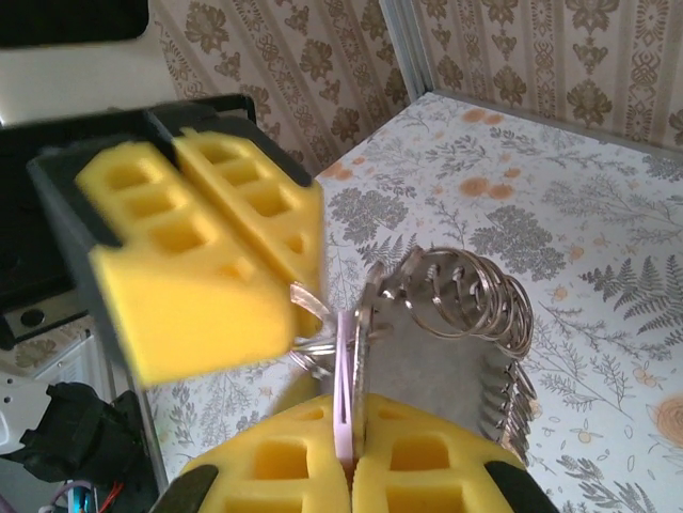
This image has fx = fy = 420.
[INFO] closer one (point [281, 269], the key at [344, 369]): The key at [344, 369].
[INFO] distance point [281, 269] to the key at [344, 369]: 1.2 inches.
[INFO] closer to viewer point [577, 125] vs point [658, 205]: Point [658, 205].
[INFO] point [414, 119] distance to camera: 30.7 inches.
